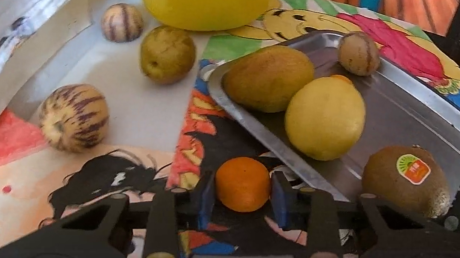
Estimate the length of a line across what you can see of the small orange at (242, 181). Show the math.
Physical size ≈ 3.3 cm
Opposite edges: (241, 157), (245, 212)
Size in pixels = √((245 - 241)² + (212 - 157)²) = 55 px
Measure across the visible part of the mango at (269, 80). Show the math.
Physical size ≈ 7.1 cm
Opposite edges: (230, 98), (312, 62)
Size in pixels = √((312 - 230)² + (98 - 62)²) = 90 px
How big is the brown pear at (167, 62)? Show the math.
Physical size ≈ 5.1 cm
Opposite edges: (166, 84), (169, 26)
Size in pixels = √((169 - 166)² + (84 - 26)²) = 58 px
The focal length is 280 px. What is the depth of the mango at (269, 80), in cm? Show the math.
Distance = focal length · physical size / size in pixels = 280 · 7.1 / 90 = 22.1 cm
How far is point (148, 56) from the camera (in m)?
0.222
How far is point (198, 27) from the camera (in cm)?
31.3
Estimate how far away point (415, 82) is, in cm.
26.7
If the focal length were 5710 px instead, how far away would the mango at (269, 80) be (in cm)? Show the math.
Distance = focal length · physical size / size in pixels = 5710 · 7.1 / 90 = 450.5 cm
